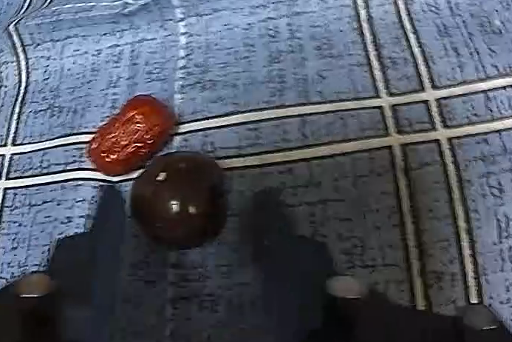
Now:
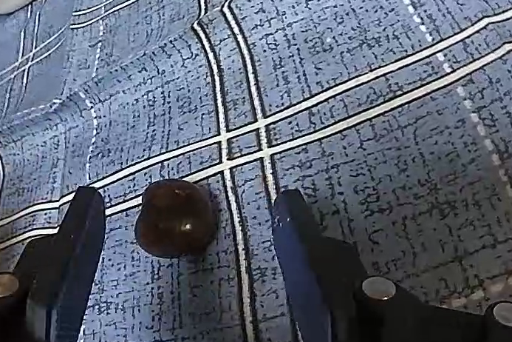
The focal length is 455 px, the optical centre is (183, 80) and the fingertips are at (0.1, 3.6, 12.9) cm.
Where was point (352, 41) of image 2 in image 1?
out of view
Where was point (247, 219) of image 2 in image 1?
[421, 210]
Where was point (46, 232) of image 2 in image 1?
[102, 178]
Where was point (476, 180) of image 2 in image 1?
out of view
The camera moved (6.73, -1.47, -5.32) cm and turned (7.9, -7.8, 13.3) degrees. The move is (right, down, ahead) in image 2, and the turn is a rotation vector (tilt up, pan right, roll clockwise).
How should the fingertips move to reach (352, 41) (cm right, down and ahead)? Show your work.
Same point in image 1: out of view, so can't triangulate
Estimated depth ≈ 16.8 cm
Right of the camera ≈ 6.5 cm
Down from the camera ≈ -1.5 cm
From the fingertips = (right, down, depth) - fingertips = (6.5, -1.5, 16.8) - (0.1, 3.6, 12.9) = (6.4, -5.1, 3.9) cm
Between the fingers? no
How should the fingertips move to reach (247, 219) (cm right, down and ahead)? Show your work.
Same point in image 1: (421, 210)
Lens distortion: too large to triangulate
Estimated depth ≈ 14.9 cm
Right of the camera ≈ 2.2 cm
Down from the camera ≈ 4.7 cm
From the fingertips = (right, down, depth) - fingertips = (2.2, 4.7, 14.9) - (0.1, 3.6, 12.9) = (2.1, 1.1, 2.0) cm
Between the fingers? no
